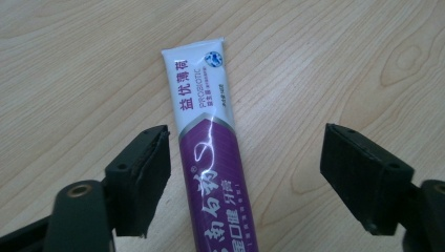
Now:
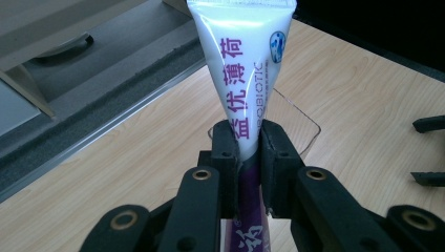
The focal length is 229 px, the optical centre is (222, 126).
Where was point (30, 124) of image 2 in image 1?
out of view
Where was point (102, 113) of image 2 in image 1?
out of view
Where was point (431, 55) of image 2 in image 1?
out of view
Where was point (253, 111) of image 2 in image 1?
moved
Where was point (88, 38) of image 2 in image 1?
out of view
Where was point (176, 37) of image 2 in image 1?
out of view
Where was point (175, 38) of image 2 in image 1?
out of view
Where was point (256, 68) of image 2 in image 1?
moved
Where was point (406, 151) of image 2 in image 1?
out of view
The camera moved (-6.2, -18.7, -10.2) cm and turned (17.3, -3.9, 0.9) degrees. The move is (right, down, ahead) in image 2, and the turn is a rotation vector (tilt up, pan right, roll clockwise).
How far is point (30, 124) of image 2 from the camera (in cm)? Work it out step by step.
Match in image 1: out of view, so can't triangulate
Estimated depth ≈ 123.3 cm
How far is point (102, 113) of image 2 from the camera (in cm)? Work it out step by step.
Match in image 1: out of view, so can't triangulate
Estimated depth ≈ 125.8 cm
